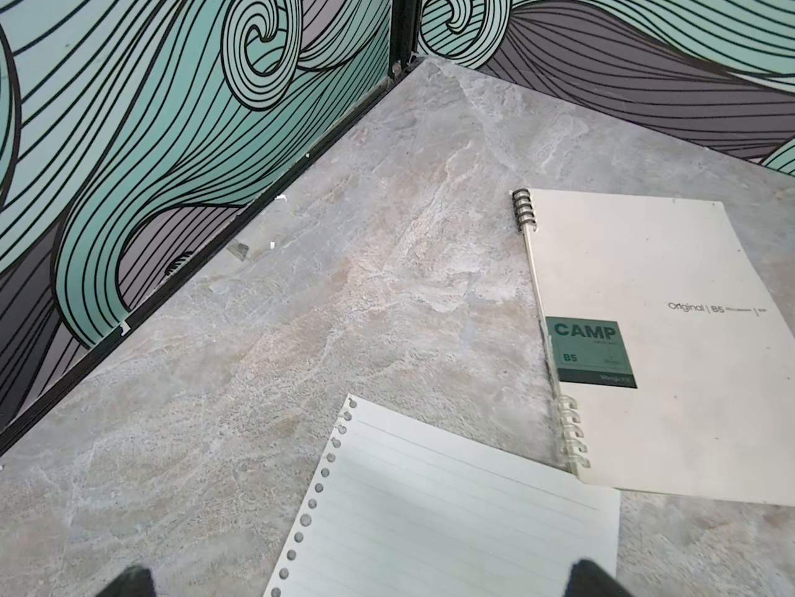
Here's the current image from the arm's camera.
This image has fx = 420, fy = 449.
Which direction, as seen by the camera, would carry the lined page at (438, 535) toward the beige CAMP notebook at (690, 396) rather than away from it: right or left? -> Right
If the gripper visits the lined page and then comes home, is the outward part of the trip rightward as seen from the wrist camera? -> Yes
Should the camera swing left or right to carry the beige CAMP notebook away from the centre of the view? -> Left
